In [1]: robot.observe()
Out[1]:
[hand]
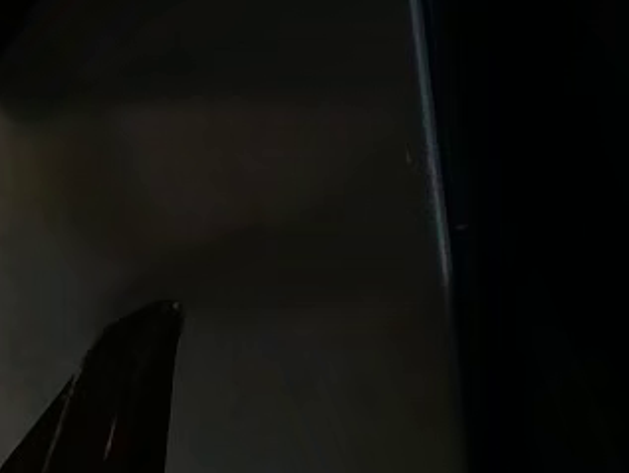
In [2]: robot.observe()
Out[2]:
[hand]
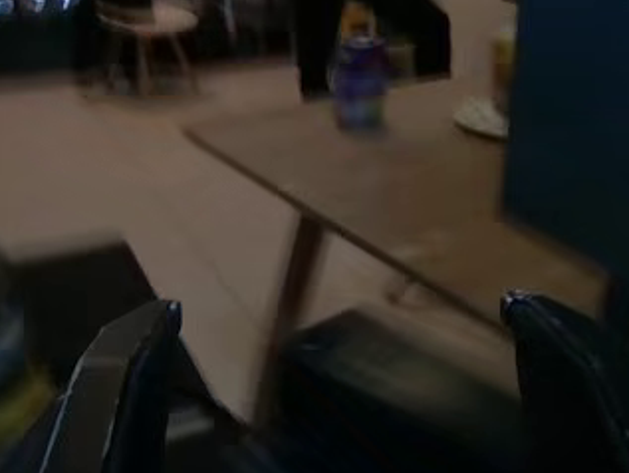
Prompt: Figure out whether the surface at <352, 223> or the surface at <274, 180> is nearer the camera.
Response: The surface at <352, 223>.

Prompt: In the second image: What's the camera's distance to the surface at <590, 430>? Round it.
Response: 9 centimeters.

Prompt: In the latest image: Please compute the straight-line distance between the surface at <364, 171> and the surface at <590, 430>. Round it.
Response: 98 centimeters.

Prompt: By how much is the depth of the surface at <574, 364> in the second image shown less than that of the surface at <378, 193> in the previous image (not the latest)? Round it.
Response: 3 centimeters.

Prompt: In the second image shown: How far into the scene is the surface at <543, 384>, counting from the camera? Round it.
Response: 10 centimeters.

